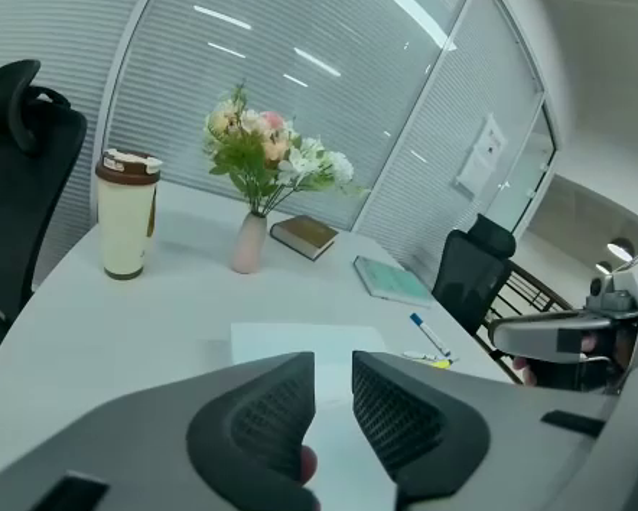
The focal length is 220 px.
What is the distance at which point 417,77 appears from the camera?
2.452 ft

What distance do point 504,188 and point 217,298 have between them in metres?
2.137

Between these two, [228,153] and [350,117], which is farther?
[350,117]

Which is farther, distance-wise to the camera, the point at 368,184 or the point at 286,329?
the point at 368,184

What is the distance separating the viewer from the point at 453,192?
1.215 meters

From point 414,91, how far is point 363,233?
28.93 inches

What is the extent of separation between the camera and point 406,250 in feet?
4.374

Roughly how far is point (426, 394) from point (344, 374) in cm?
23.4

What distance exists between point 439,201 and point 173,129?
54.24 inches

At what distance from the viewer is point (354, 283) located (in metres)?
0.620

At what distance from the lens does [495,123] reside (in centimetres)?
101.7

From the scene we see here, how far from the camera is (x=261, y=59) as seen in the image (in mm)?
573

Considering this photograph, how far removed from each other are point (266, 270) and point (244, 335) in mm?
254

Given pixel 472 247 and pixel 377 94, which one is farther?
pixel 472 247

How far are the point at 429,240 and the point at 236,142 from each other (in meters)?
1.382

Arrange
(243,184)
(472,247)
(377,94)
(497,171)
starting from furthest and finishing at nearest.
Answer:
1. (497,171)
2. (472,247)
3. (377,94)
4. (243,184)

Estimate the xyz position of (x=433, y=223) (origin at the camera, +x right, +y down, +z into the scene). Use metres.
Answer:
(0.738, -0.206, 1.292)

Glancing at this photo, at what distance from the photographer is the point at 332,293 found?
1.747 ft

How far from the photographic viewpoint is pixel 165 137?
613 millimetres

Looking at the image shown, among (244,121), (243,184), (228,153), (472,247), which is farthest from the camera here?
(472,247)

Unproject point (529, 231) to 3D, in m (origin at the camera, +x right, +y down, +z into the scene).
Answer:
(4.696, -0.488, 3.688)

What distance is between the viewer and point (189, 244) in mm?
457

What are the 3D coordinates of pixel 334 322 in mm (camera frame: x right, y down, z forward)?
(30, 138, 440)
